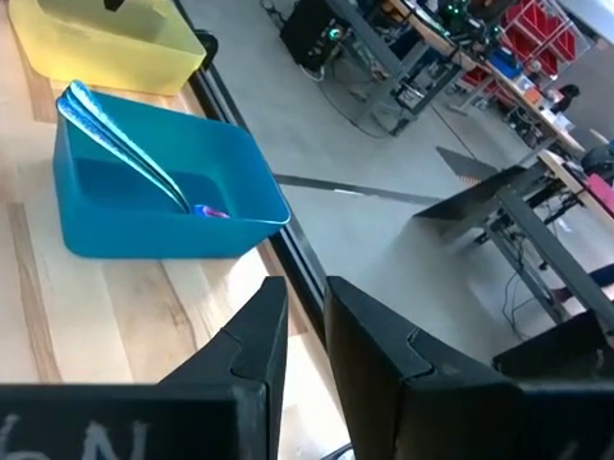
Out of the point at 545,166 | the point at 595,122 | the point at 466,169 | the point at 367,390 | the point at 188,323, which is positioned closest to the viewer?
the point at 367,390

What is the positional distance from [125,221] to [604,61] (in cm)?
612.7

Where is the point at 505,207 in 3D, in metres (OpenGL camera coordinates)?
(1.184, 0.134, -2.587)

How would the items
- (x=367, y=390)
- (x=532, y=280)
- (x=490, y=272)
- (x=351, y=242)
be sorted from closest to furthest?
(x=367, y=390)
(x=351, y=242)
(x=532, y=280)
(x=490, y=272)

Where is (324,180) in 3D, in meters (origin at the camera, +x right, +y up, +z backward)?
(0.096, 0.290, -2.470)

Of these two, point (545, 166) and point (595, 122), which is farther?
point (595, 122)

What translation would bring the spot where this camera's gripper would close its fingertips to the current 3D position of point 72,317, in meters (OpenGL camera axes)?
(-0.161, -0.042, -0.161)

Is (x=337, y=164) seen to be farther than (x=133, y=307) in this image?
Yes

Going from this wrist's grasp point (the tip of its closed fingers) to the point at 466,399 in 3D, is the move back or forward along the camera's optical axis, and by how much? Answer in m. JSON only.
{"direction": "back", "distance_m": 0.060}

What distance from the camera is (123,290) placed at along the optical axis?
1.004 ft

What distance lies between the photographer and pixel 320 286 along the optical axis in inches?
16.77

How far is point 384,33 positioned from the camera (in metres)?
3.36

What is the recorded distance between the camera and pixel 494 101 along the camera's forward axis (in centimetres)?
595.9

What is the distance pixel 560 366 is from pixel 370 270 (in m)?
0.93

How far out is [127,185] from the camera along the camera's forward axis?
37.1 cm

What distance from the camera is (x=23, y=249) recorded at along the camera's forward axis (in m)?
0.28

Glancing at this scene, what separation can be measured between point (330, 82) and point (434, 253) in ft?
5.70

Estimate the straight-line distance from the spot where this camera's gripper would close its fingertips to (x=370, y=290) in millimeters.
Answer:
1991

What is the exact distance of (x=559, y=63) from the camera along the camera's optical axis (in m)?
5.24

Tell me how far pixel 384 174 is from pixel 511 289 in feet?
4.02

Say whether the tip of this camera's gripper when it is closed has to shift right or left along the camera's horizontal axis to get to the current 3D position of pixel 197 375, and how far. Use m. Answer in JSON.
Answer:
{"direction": "left", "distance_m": 0.017}

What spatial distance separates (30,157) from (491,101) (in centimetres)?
652.5

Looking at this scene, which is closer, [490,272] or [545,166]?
[545,166]

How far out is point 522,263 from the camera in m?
2.81

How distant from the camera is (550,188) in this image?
112.28 inches

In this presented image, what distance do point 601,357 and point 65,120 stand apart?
219.7 cm

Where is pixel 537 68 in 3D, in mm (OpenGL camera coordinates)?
(2845, 2004, -5345)
